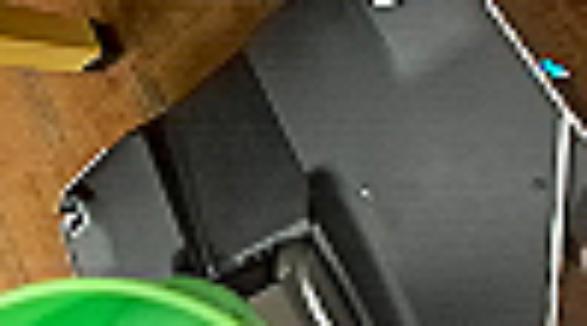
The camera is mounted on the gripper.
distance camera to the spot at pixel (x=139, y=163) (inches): 27.2
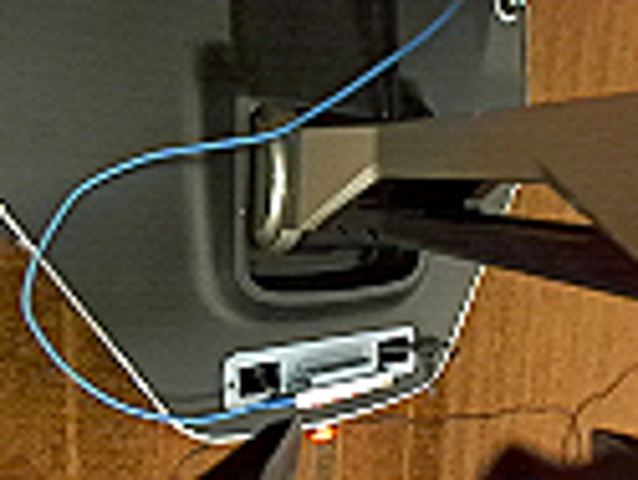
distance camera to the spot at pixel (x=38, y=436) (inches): 27.0
